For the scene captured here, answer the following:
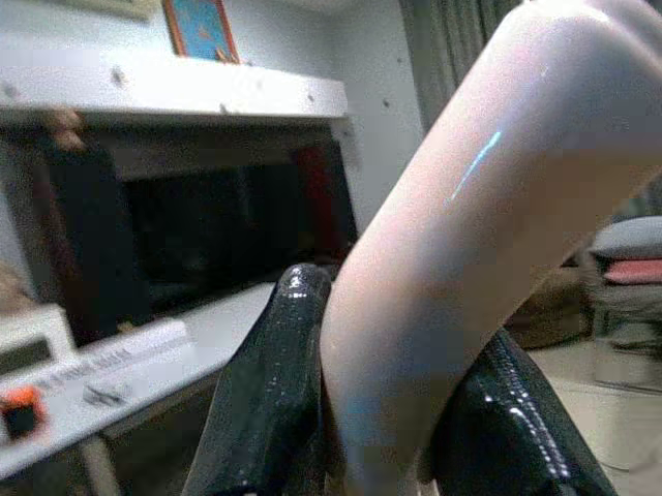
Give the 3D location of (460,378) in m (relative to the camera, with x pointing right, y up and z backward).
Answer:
(0.019, -0.020, -0.060)

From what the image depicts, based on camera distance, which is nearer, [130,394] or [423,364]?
[423,364]

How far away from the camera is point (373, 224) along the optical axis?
0.211 feet

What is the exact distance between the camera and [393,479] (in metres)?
0.065

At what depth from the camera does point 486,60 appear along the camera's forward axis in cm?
6.1

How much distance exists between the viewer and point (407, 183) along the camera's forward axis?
2.40 inches

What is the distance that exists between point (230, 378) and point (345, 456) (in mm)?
22

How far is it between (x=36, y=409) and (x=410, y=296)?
40.71 inches

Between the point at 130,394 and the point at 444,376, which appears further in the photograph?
the point at 130,394

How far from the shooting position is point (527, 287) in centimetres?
5.9

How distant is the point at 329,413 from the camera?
0.062m

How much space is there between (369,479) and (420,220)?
1.62 inches

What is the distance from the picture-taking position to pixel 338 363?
0.061 metres

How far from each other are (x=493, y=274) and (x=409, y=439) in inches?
1.11

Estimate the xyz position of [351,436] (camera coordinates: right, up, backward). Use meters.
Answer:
(0.003, -0.029, -0.062)

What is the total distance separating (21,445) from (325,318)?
102.3 cm

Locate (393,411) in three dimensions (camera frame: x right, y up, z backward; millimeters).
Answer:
(9, -25, -61)

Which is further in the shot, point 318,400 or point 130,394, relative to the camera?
point 130,394

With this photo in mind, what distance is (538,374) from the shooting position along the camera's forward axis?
0.061 m

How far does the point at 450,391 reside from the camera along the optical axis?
6.1 centimetres
